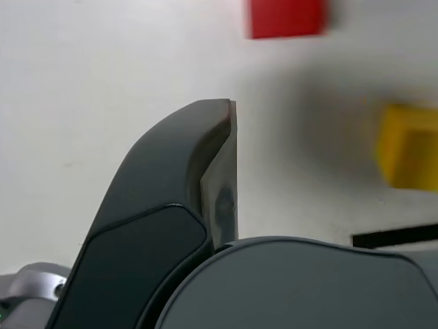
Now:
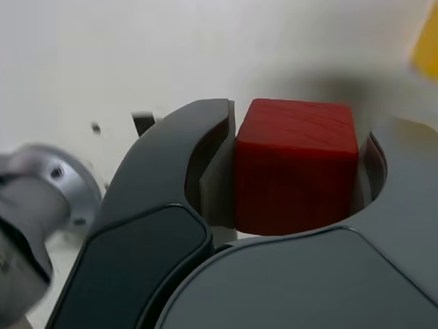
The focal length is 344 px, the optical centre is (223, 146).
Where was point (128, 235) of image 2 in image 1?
on the gripper
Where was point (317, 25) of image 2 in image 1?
[270, 132]
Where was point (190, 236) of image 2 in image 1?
on the gripper
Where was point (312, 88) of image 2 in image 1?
[278, 183]
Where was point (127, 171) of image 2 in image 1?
on the gripper
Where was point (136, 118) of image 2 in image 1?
hidden
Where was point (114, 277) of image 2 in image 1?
on the gripper
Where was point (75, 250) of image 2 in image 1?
out of view
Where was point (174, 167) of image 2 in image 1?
on the gripper
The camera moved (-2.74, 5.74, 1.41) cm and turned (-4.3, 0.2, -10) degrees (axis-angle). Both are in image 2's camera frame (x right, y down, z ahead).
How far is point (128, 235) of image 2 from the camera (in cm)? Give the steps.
Match in image 1: it moves with the camera, so can't triangulate
Estimated depth ≈ 7.1 cm
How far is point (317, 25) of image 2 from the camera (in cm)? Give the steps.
Match in image 1: (270, 132)
Lens distortion: small
With the camera's turn undone = (270, 132) rotated by (4.3, -0.2, 10) degrees = (273, 114)
Parallax in y = 114 − 25 = 89 px
Pixels from centre = 114 − 146 = -32 px
Depth = (focal length × move down − pixels from centre × move ahead) / parallax = (344 × 5.74 − (-32) × 1.41) / 89 = (1974.56 − (-45.12)) / 89 = 2019.68 / 89 = 22.7 cm
